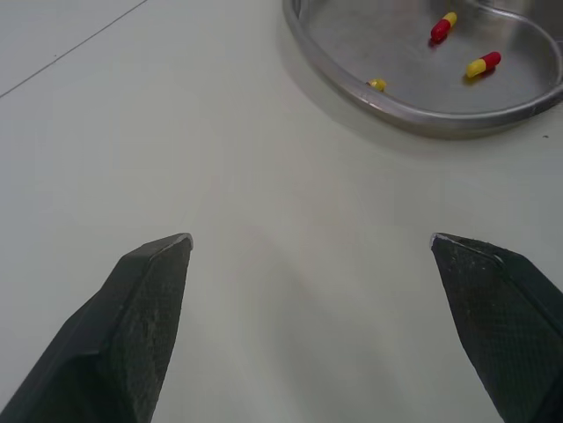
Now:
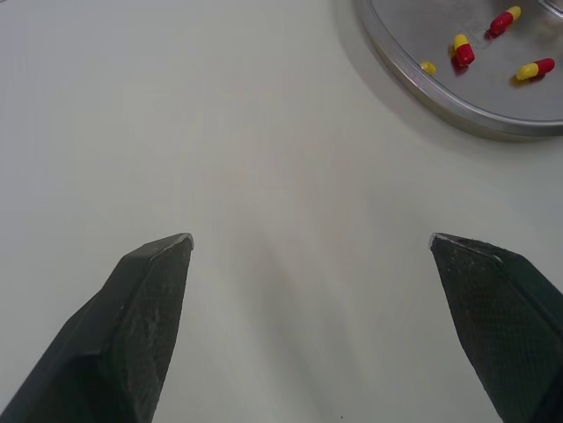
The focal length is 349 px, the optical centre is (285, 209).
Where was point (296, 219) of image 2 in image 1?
[277, 257]
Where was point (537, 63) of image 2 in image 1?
[483, 58]
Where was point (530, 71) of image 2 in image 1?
[478, 67]
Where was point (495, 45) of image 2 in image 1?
[441, 50]
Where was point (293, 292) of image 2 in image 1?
[286, 333]
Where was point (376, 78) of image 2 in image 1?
[333, 104]
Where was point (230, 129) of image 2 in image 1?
[200, 181]
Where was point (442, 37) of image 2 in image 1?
[389, 53]
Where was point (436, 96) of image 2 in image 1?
[389, 108]
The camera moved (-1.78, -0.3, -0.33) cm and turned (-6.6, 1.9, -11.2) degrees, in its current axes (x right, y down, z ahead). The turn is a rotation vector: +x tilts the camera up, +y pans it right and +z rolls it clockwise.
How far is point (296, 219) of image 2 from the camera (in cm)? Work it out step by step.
In image 1: (277, 257)
Lens distortion: small
With the camera's turn undone = (277, 257) rotated by (6.6, -1.9, 11.2) degrees = (260, 213)
Shift in x = 260 - 296 = -36 px
Pixels from centre = 260 - 285 = -25 px
Depth = (focal length * move right - pixels from centre * move ahead) / shift = (349 * (-1.78) - (-25) * (-0.33)) / (-36) = (-621.22 - 8.25) / (-36) = -629.47 / (-36) = 17.5 cm
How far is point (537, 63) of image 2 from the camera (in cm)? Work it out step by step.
In image 1: (483, 58)
Lens distortion: small
With the camera's turn undone = (483, 58) rotated by (6.6, -1.9, 11.2) degrees = (508, 54)
Shift in x = 508 - 537 = -29 px
Pixels from centre = 508 - 285 = 223 px
Depth = (focal length * move right - pixels from centre * move ahead) / shift = (349 * (-1.78) - 223 * (-0.33)) / (-29) = (-621.22 - (-73.59)) / (-29) = -547.63 / (-29) = 18.9 cm
